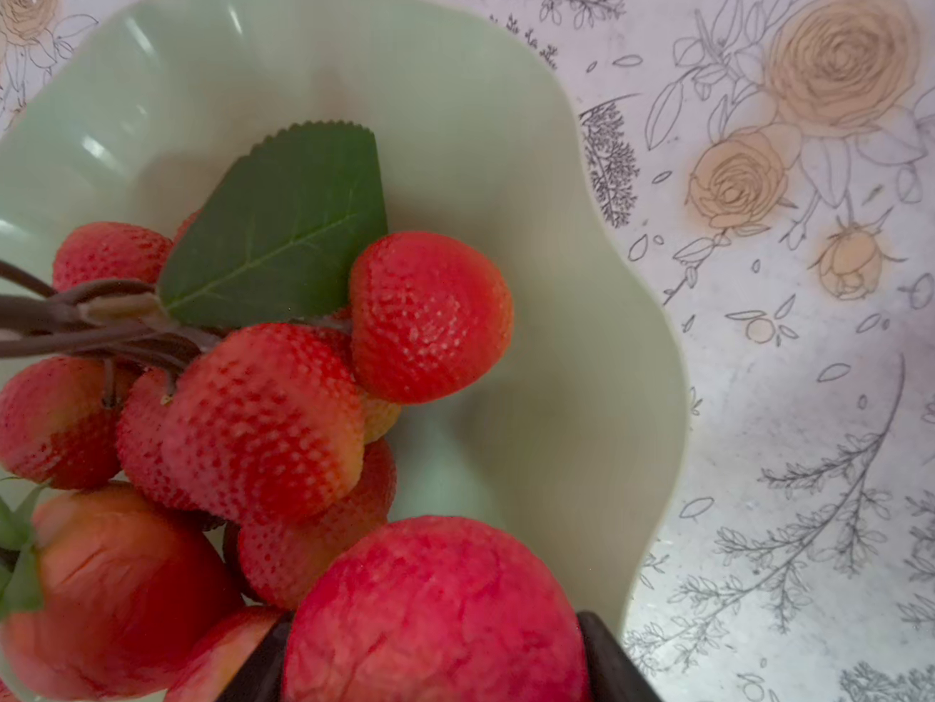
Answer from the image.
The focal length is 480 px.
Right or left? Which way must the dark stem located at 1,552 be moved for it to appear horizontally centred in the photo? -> right
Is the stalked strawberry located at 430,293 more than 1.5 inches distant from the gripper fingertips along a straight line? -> Yes.
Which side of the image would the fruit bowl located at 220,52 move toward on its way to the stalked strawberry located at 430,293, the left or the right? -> right
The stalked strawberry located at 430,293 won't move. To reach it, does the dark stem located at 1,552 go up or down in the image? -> up
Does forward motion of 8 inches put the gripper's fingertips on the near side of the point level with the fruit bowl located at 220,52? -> No.
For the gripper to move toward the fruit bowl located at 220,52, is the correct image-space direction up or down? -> up
